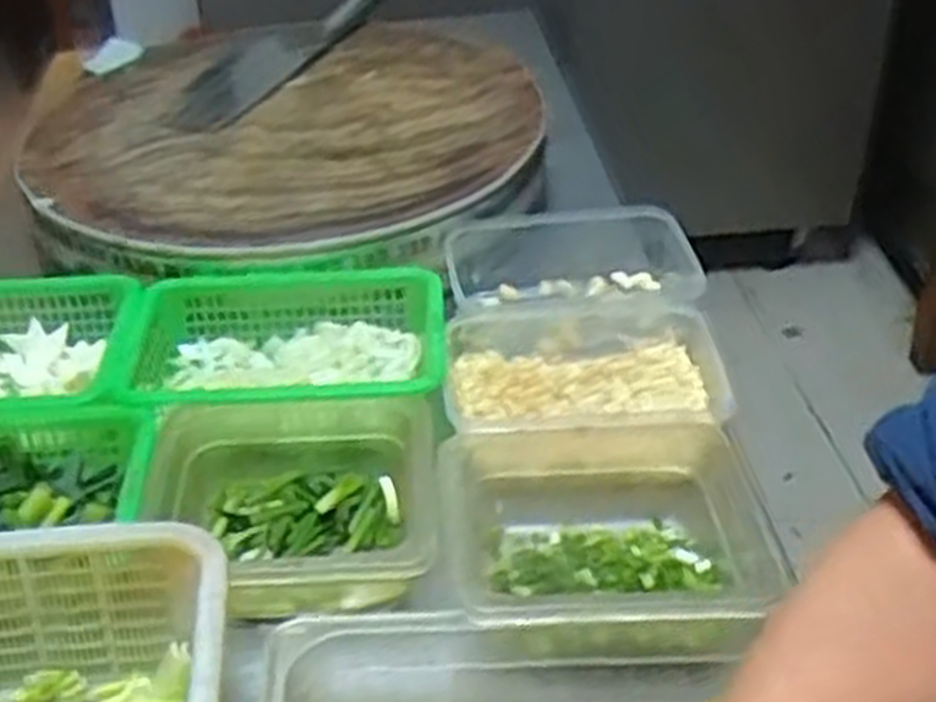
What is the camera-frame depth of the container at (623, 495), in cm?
65.3
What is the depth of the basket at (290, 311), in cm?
83.2
